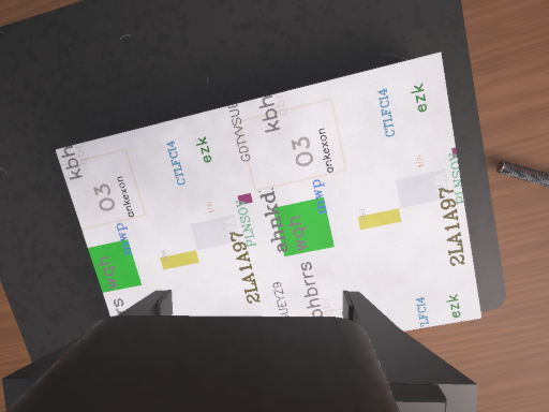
Q1. Please verify whether the lens is less than 40 cm from the book located at (287,204).
1: No
2: Yes
A1. 2

Q2. What is the true 3D distance from the book located at (287,204) to the bolt located at (523,173)?
1: 5.2 cm
2: 8.6 cm
3: 14.1 cm
4: 23.3 cm
A2. 3

Q3. How much distance lies between the spot at (301,130) and the spot at (368,2), point to point?
1: 8.9 cm
2: 17.8 cm
3: 35.4 cm
4: 70.7 cm
A3. 1

